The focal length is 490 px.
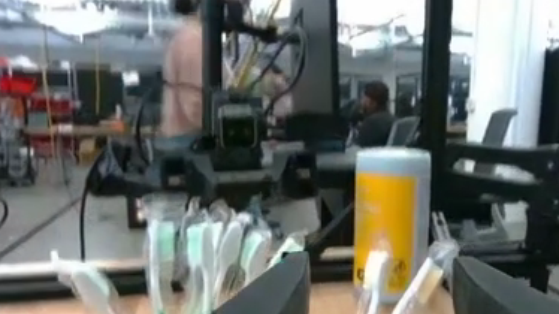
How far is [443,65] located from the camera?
729 millimetres

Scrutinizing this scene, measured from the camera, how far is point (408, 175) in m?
0.59

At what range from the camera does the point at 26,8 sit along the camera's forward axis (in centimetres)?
494.6

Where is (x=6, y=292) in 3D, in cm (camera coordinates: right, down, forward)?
(-34.5, 17.4, 64.8)

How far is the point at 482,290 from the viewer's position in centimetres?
8.2

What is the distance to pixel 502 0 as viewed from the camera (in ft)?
10.67

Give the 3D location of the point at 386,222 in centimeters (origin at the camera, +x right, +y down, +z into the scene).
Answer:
(13.7, 8.3, 60.4)

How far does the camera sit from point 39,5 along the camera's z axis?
16.145 feet

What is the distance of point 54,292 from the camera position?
2.146ft

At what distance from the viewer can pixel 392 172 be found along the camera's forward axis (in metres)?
0.59

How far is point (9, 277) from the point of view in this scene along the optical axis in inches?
27.24
